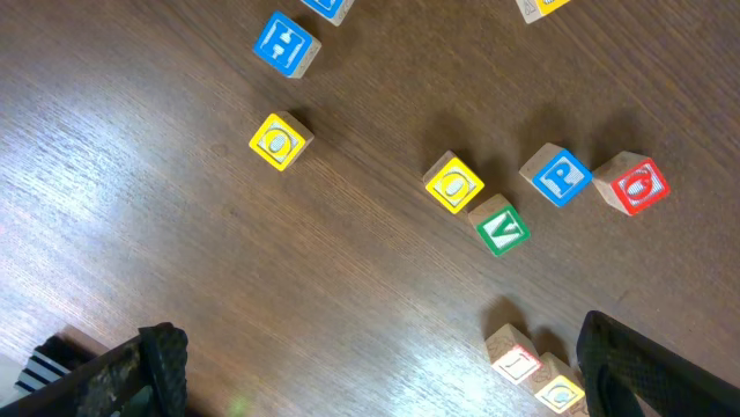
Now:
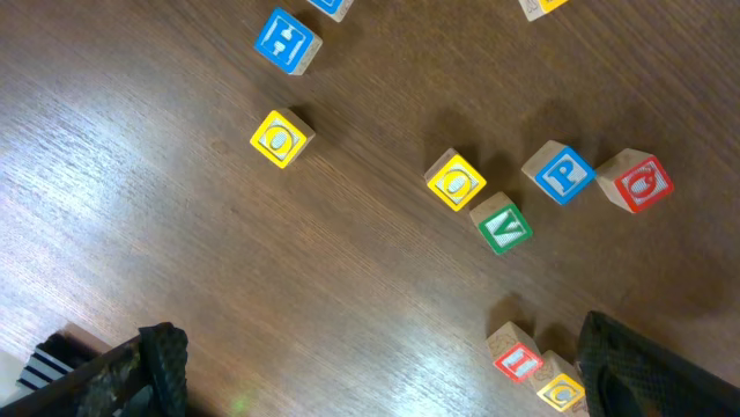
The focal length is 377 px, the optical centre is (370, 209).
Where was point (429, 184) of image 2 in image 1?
[427, 187]
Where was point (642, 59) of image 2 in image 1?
[638, 63]
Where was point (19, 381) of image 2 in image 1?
[17, 384]
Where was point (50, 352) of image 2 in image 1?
[48, 355]
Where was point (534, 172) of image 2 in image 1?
[532, 174]
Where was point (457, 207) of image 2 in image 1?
[455, 210]
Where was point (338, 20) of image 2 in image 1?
[336, 24]
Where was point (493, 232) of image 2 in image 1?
[491, 234]
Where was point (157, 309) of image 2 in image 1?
[156, 312]
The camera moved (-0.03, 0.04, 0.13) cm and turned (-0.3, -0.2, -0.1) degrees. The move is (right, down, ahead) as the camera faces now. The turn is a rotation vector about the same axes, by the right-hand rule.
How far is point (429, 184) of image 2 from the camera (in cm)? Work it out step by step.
In image 1: (427, 187)
Lens distortion: small
With the camera's turn undone = (427, 187) rotated by (0.3, 0.2, 0.1) degrees = (428, 185)
Shift in x = 428 − 429 = -1 px, too small to triangulate
Depth by eye ≈ 26.5 cm
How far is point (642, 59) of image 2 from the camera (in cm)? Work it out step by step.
In image 1: (638, 63)
Lens distortion: small
With the camera's turn undone = (638, 63) rotated by (0.3, 0.2, 0.1) degrees = (641, 61)
Shift in y = 61 − 59 = 2 px, too small to triangulate
Depth by eye ≈ 25.6 cm
